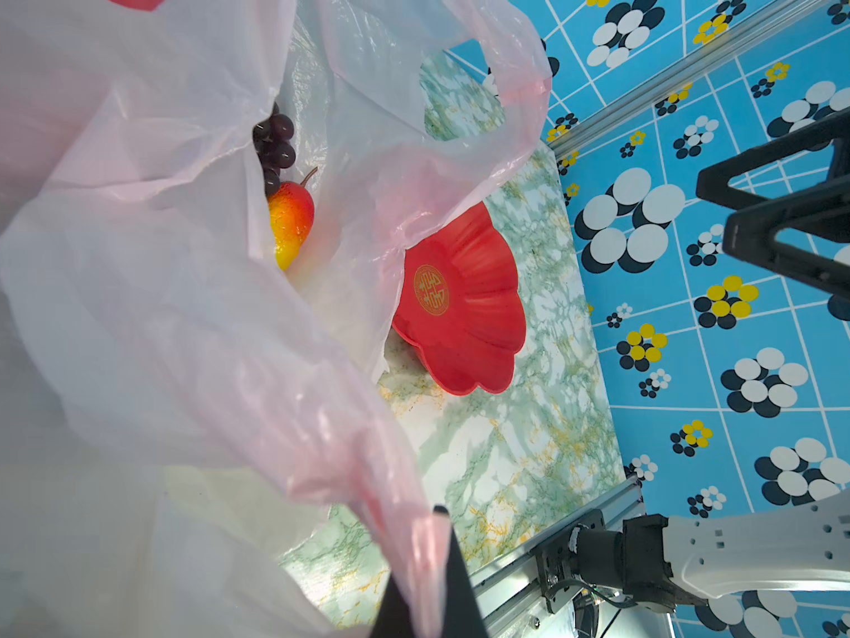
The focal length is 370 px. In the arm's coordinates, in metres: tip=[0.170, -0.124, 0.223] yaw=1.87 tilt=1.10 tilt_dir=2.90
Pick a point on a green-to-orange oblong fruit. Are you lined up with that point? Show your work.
Green-to-orange oblong fruit: at (289, 203)
Where the gripper would land if lowered vertically: (175, 503)
Gap right in the image ≈ 0.019 m
Gap up in the image ≈ 0.194 m
Image right, in the arm's axes = (cos(yaw), sin(yaw)) = (cos(1.87), sin(1.87)) = (-0.295, 0.956)
Image up, in the arm's axes = (-sin(yaw), cos(yaw)) = (-0.956, -0.295)
Move = gap right × image right + gap up × image up = 0.019 × (-0.295, 0.956) + 0.194 × (-0.956, -0.295) = (-0.191, -0.039) m
New position = tip + move = (0.170, -0.124) + (-0.191, -0.039) = (-0.021, -0.163) m
Length of the move = √((-0.191)² + (-0.039)²) = 0.195 m
Lined up (within 0.02 m)? 0.195 ≥ 0.02, so no
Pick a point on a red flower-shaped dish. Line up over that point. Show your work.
Red flower-shaped dish: at (460, 317)
Where the gripper would land if lowered vertically: (175, 503)
Gap right in the image ≈ 0.274 m
Gap up in the image ≈ 0.192 m
Image right, in the arm's axes = (cos(yaw), sin(yaw)) = (cos(1.87), sin(1.87)) = (-0.295, 0.956)
Image up, in the arm's axes = (-sin(yaw), cos(yaw)) = (-0.956, -0.295)
Move = gap right × image right + gap up × image up = 0.274 × (-0.295, 0.956) + 0.192 × (-0.956, -0.295) = (-0.264, 0.205) m
New position = tip + move = (0.170, -0.124) + (-0.264, 0.205) = (-0.094, 0.081) m
Length of the move = √((-0.264)² + 0.205²) = 0.334 m
Lined up before the move (within 0.02 m)? 0.334 ≥ 0.02, so no
